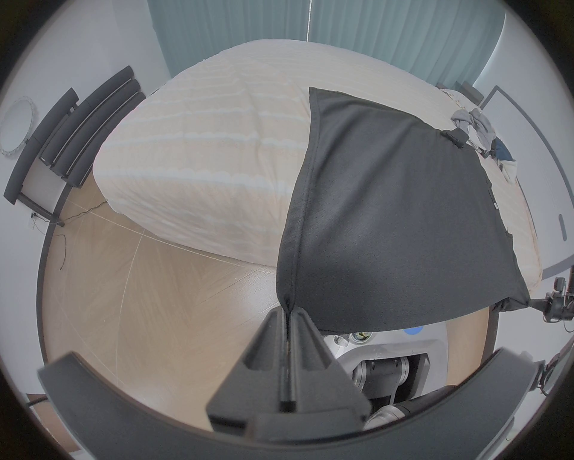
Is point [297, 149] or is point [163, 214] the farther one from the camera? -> Point [163, 214], I'd say.
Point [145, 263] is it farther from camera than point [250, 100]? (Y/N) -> Y
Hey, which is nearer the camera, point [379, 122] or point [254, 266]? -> The closer one is point [379, 122].
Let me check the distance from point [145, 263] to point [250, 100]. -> Around 0.747 meters, point to point.
